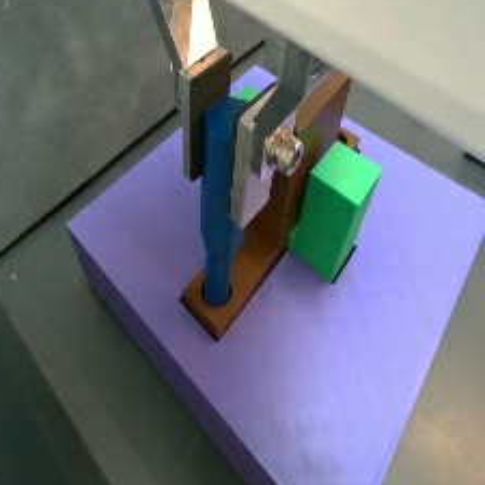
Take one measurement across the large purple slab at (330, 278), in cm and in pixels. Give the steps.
Real span ≈ 24.1 cm
Edges: (181, 396), (452, 182)
Span in the image = √((452 - 181)² + (396 - 182)²) = 345 px
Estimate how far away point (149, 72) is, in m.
0.383
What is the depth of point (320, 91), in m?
0.188
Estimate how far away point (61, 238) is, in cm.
31.8
